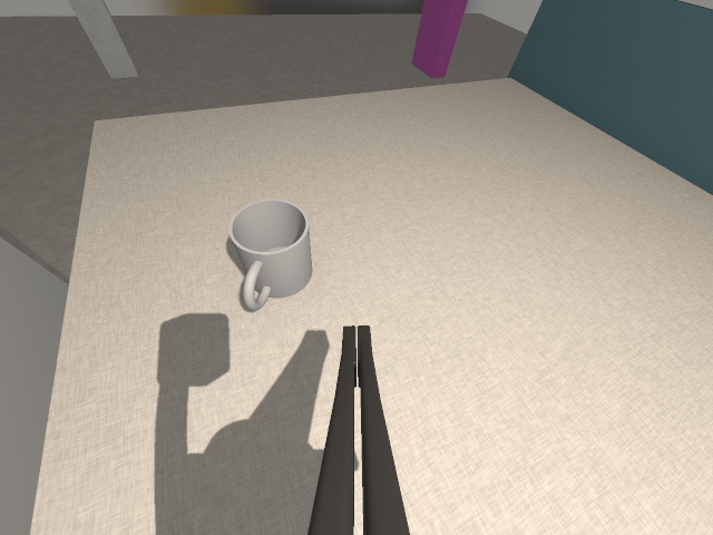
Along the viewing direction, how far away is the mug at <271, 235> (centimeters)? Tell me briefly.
Seen from the camera, the mug at <271, 235> lies at a depth of 34.1 cm.
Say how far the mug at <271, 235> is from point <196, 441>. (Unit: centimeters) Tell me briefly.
Between the mug at <271, 235> and point <196, 441>, the distance is 21.9 cm.
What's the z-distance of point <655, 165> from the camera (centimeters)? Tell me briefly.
Looking through the camera, point <655, 165> is about 58.3 cm away.
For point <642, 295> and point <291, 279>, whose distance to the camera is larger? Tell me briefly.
Of point <642, 295> and point <291, 279>, the camera is farther from point <642, 295>.
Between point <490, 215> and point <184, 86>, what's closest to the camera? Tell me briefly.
Comparing point <490, 215> and point <184, 86>, the smaller distance from the camera belongs to point <490, 215>.
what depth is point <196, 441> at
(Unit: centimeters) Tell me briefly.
Along the camera's viewing axis, point <196, 441> is 23.5 cm out.
